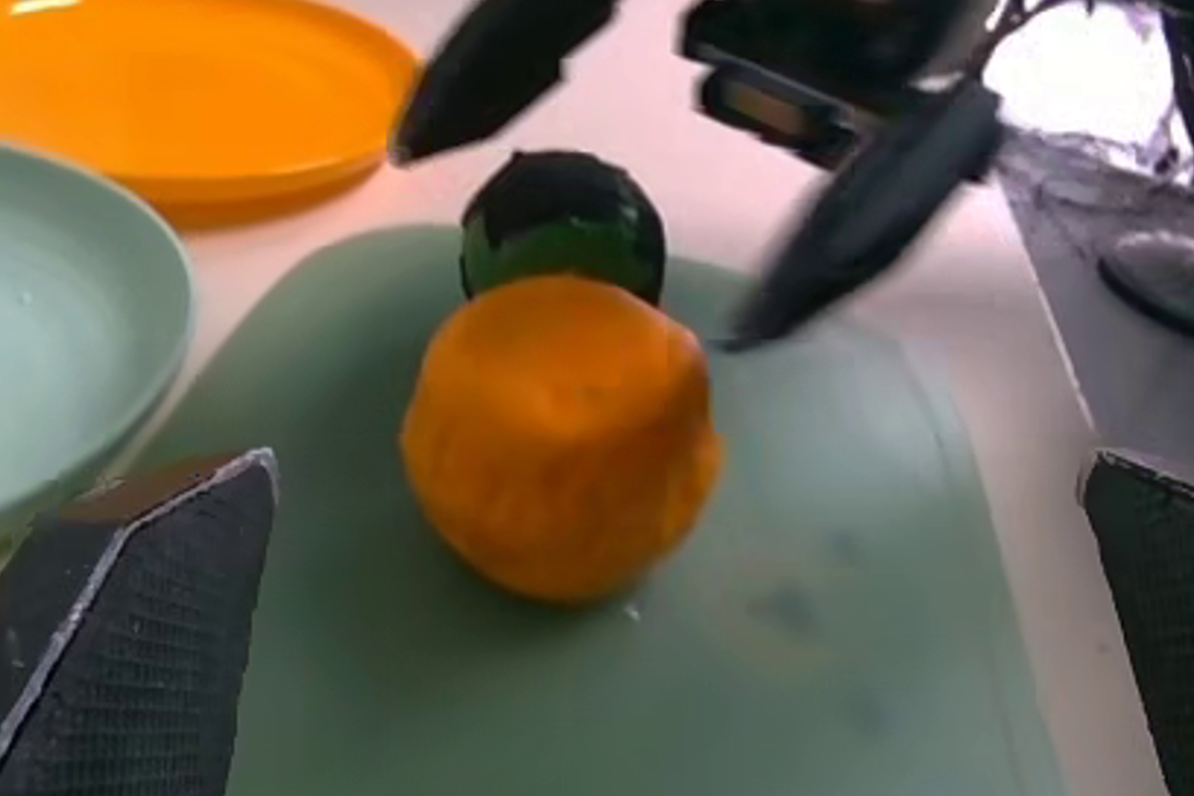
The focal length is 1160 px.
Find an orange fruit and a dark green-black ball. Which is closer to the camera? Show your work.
Orange fruit: pixel (560, 437), depth ≈ 22.3 cm
Dark green-black ball: pixel (560, 226), depth ≈ 29.8 cm
Depths: 22.3 < 29.8
Closer to the camera: orange fruit
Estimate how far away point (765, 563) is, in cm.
27.5
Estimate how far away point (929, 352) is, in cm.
36.9
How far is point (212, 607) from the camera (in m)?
0.085
